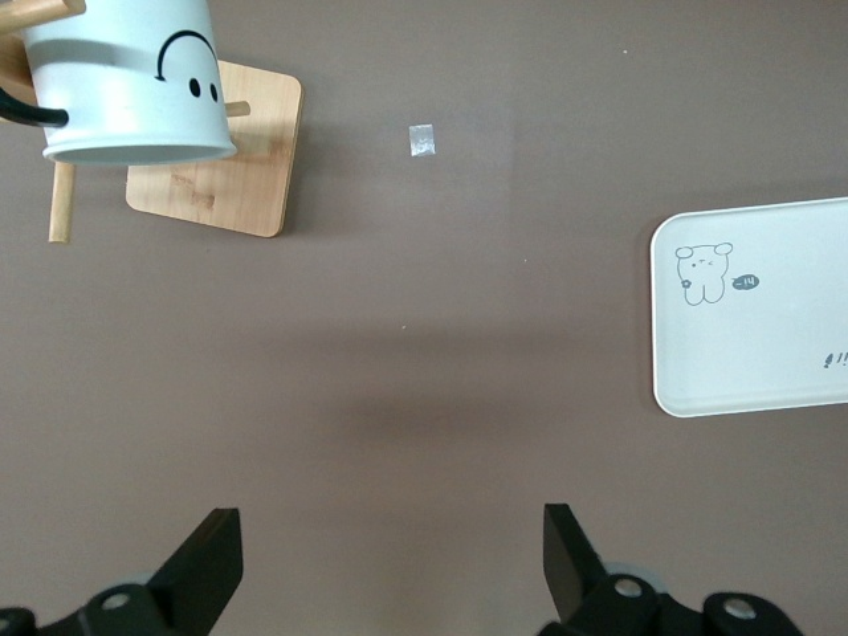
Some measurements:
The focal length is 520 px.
**Question:** To be at the small pale scrap, must the wooden peg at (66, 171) go farther from the camera or closer to it?
**Answer:** farther

**Question:** Horizontally, relative to the small pale scrap, is the wooden block at (236, 192) left or right in the picture?
**Answer:** left

**Question:** Taking the cup as reference, does the small pale scrap lie to the right or left of it in the picture?
**Answer:** right

**Question:** Given the wooden peg, is the cup down or up from it in the picture?
**Answer:** up

**Question:** Which direction, right or left, gets the wooden peg over to the small pale scrap?
**Answer:** right

